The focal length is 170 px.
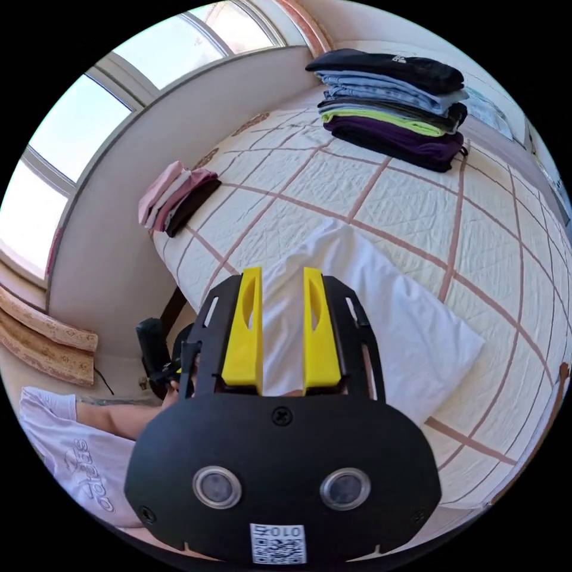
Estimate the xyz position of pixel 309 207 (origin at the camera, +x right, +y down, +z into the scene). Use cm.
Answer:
(4.3, -15.5, 28.3)

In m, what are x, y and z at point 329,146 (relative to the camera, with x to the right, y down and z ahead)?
(0.114, -0.378, 0.328)

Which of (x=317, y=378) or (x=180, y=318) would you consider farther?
(x=180, y=318)

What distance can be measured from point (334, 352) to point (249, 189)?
439mm

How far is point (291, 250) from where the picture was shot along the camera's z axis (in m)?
0.263

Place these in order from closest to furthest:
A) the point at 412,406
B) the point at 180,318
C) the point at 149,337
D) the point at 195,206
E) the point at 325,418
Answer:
the point at 325,418, the point at 412,406, the point at 149,337, the point at 195,206, the point at 180,318

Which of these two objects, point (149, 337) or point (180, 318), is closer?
point (149, 337)

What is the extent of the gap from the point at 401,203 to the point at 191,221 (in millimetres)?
535

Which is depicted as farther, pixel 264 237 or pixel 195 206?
pixel 195 206

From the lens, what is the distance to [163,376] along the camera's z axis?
7.48 inches

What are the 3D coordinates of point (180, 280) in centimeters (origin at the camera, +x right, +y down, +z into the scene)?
(-29.4, -3.4, 41.1)

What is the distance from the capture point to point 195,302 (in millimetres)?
361

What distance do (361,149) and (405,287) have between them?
0.359 m

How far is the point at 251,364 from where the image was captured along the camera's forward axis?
64 mm

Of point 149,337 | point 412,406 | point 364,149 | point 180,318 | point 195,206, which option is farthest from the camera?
point 180,318

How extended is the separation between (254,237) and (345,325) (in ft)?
0.898

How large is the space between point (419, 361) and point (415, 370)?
0.011 metres

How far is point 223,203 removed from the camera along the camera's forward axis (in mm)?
402

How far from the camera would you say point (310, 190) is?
0.297m

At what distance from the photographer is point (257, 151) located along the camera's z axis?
17.89 inches

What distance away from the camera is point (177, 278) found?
0.426m

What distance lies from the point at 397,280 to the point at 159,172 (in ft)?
3.533

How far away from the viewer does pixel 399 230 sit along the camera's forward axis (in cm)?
20.9
